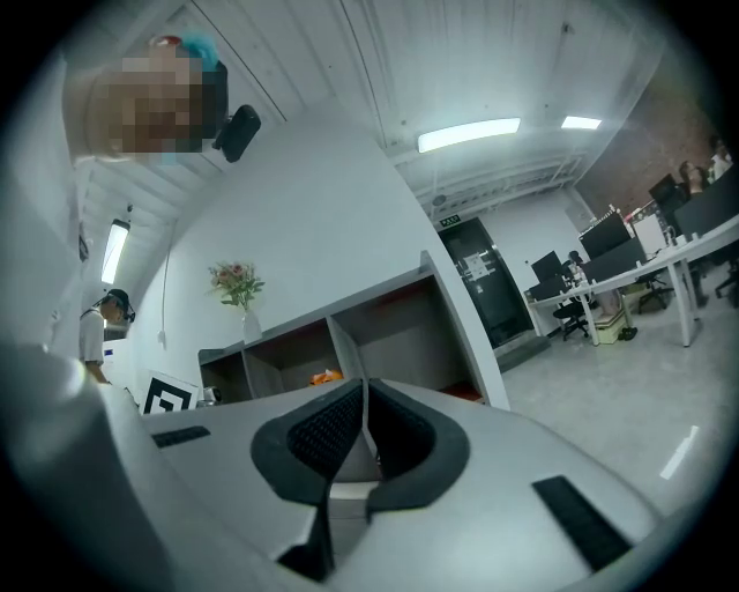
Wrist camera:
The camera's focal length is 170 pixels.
From where this photo was taken, how far away is the spot at column 420, row 305? Roughly is fine.
=> 0.5 meters
The spot at column 375, row 319 vs the spot at column 523, row 217: is the first one nearer the camera?
=> yes
Compute the depth of the spot at column 517, row 250 in camera coordinates. Roughly is fine.
=> 2.9 meters
How far does the camera sit from the spot at column 439, row 157? Roughly is fine.
=> 1.8 meters
Depth of the spot at column 346, row 407 from the viewer? Roughly is fine.
=> 0.1 meters
